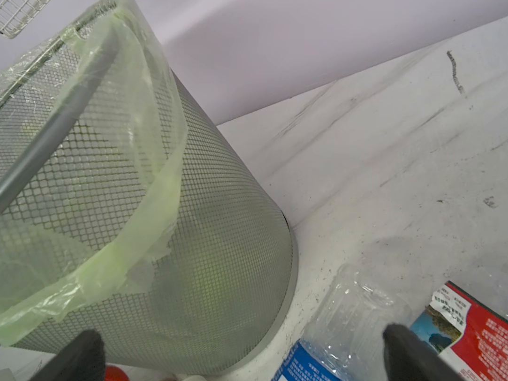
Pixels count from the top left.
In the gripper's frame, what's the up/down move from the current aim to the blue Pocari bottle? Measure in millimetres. down 142
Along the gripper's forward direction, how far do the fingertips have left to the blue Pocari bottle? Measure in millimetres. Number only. 76
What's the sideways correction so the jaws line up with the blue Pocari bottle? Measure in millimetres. right 62
